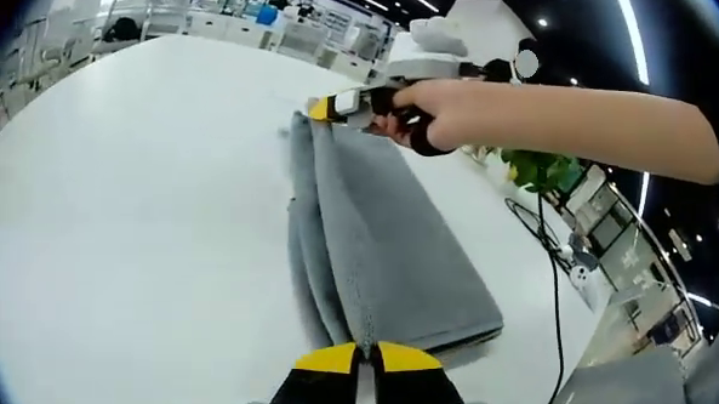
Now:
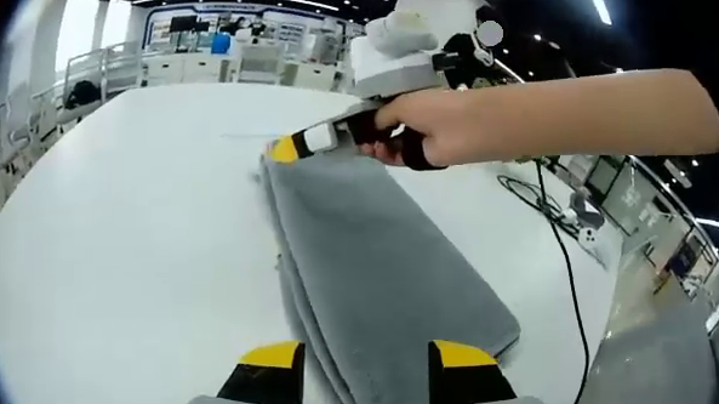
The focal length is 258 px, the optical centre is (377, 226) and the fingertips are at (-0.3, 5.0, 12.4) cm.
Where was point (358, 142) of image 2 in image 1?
[375, 112]
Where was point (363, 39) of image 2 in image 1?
[403, 34]
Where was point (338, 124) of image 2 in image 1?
[364, 94]
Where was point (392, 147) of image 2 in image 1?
[404, 127]
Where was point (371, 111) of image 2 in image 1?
[393, 89]
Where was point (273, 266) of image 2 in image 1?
[285, 208]
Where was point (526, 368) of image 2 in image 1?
[503, 362]
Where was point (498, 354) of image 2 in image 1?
[481, 335]
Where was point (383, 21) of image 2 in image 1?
[425, 22]
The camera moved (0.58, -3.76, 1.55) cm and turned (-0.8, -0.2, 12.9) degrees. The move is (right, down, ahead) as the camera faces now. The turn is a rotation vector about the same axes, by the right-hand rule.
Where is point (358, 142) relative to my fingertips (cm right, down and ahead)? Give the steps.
In image 1: (375, 112)
Lens distortion: too large to triangulate
Estimated depth: about 22.1 cm
Right of the camera: about -1.7 cm
Down from the camera: about -7.5 cm
Offset = (right, down, depth) - fingertips = (-1.7, -7.5, 22.1) - (-0.3, 5.0, 12.4) = (-1.4, -12.5, 9.7) cm
Between the fingers? no
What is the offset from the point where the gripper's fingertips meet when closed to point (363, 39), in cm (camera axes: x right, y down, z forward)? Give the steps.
In image 1: (403, 34)
Lens distortion: too large to triangulate
Estimated depth: about 18.3 cm
Right of the camera: about -1.3 cm
Down from the camera: about -16.5 cm
Offset = (right, down, depth) - fingertips = (-1.3, -16.5, 18.3) - (-0.3, 5.0, 12.4) = (-1.0, -21.5, 5.9) cm
Between the fingers? no
